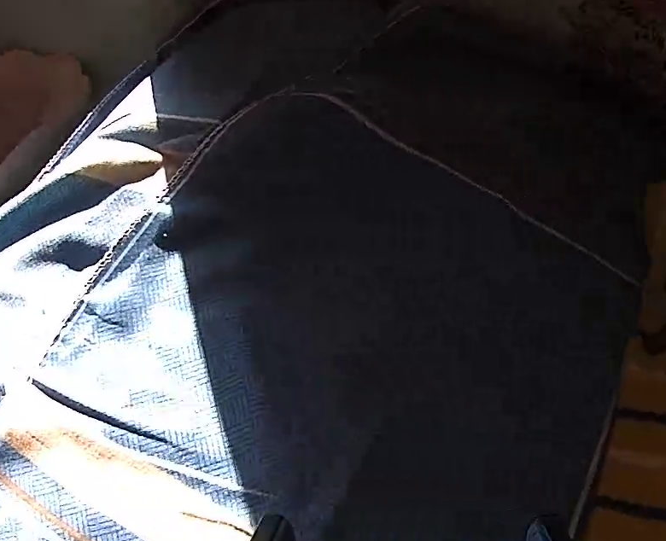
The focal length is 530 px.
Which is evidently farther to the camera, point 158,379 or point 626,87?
point 626,87

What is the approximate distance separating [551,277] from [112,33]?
573mm

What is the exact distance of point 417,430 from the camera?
0.179 metres

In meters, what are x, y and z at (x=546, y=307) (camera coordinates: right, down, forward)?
(0.091, 0.014, 0.211)

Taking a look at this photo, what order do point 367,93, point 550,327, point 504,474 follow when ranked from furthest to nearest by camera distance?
point 367,93, point 550,327, point 504,474

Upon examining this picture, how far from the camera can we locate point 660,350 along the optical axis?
19.8cm

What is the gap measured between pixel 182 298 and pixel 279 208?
0.056 m

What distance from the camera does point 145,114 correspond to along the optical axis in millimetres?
263

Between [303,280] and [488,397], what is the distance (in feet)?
0.284

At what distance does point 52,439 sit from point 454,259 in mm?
179

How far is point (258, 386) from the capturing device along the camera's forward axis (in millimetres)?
190

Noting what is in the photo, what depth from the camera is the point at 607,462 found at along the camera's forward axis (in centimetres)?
17.2

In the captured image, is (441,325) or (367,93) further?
(367,93)

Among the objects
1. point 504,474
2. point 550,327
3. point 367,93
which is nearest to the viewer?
point 504,474

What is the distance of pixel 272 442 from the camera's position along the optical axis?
0.583 ft

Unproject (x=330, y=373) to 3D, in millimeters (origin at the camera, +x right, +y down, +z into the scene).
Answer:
(-1, 38, 192)

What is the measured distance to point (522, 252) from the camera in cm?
22.5

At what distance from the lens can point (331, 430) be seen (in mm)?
179

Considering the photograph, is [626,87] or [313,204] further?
[626,87]

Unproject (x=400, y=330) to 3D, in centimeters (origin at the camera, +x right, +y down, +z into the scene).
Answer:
(2.6, 2.3, 20.2)

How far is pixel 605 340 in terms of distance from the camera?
204mm

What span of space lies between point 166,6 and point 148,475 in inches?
11.99

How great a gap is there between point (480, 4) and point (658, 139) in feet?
0.461
